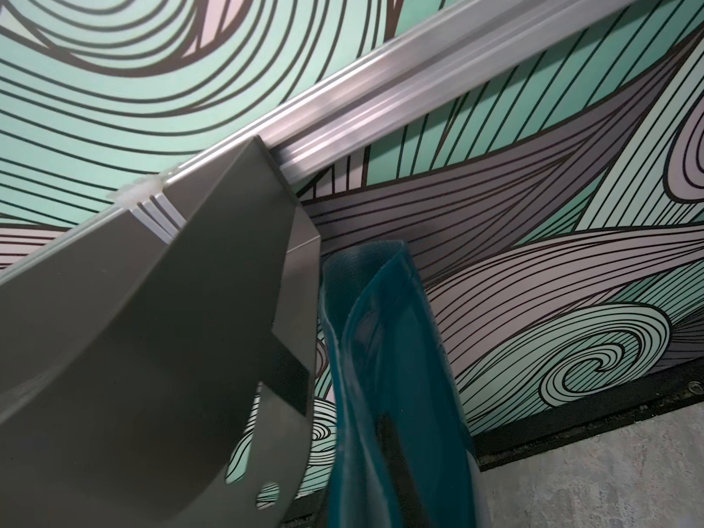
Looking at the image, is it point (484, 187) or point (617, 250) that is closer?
point (484, 187)

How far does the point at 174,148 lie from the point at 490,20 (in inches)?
6.90

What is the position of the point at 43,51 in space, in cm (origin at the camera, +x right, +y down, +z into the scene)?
(-14.6, -9.4, 14.7)

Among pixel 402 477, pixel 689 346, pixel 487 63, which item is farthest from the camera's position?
pixel 689 346

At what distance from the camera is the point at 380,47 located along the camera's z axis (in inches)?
5.58

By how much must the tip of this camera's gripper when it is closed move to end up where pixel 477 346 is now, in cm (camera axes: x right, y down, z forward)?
(12.3, 2.8, 20.1)

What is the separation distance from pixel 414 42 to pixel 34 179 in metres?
0.22

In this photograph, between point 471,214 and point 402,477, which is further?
point 471,214

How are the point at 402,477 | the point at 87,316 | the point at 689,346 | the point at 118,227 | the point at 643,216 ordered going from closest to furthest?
the point at 402,477 → the point at 118,227 → the point at 87,316 → the point at 643,216 → the point at 689,346

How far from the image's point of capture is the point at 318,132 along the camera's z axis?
14.6 centimetres

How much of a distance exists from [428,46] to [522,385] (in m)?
0.34

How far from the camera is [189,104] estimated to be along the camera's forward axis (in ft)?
0.53

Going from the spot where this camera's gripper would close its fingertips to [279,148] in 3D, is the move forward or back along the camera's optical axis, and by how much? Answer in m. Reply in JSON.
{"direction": "forward", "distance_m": 0.053}

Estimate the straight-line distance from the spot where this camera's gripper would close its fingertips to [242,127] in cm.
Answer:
14.2

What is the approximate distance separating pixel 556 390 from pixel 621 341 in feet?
0.28

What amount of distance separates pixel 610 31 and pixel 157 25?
0.23 meters

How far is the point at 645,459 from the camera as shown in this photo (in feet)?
0.93

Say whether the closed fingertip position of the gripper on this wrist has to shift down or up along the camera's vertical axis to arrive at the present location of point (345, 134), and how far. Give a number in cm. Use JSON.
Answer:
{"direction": "up", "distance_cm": 10.9}

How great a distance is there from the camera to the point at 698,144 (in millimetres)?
190

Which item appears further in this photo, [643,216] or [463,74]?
[643,216]

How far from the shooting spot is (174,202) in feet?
0.50

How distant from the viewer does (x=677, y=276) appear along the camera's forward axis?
257 mm

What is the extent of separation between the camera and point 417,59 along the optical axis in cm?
14.0

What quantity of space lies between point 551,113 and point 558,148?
25 mm

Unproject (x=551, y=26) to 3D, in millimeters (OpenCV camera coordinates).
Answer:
(92, -103, 132)

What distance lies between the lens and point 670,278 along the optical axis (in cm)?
25.7

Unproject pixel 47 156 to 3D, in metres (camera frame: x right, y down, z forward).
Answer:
(-0.169, -0.056, 0.173)
